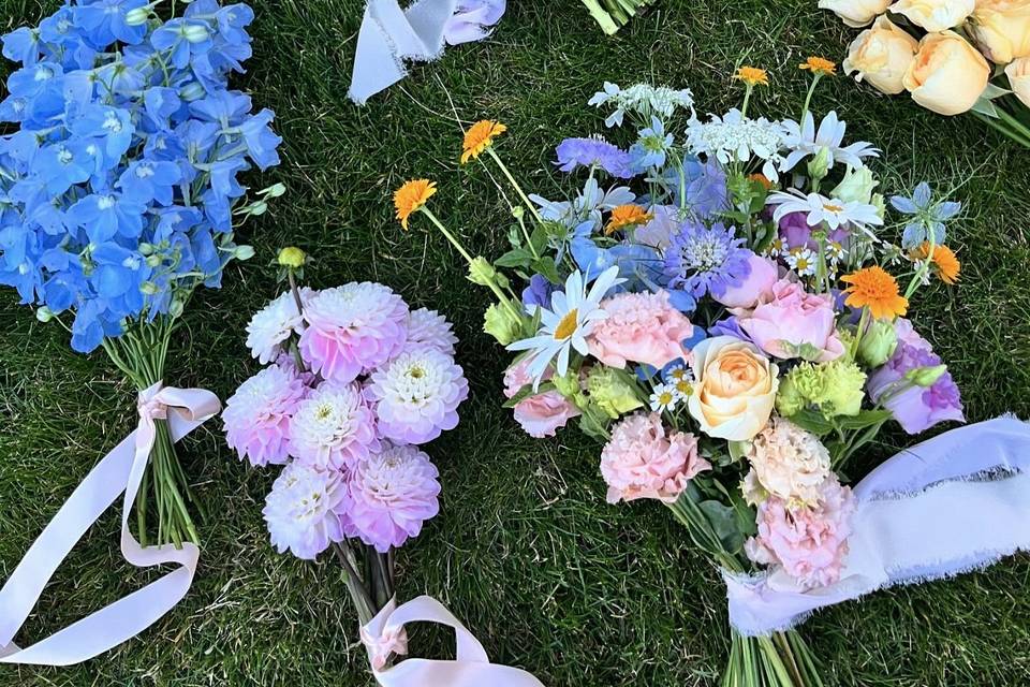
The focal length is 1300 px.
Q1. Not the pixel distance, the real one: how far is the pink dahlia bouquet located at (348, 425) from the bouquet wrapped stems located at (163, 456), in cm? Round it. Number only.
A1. 17

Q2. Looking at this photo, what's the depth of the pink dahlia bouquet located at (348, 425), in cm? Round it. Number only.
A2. 84

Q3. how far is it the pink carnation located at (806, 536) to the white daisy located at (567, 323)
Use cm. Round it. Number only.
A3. 18

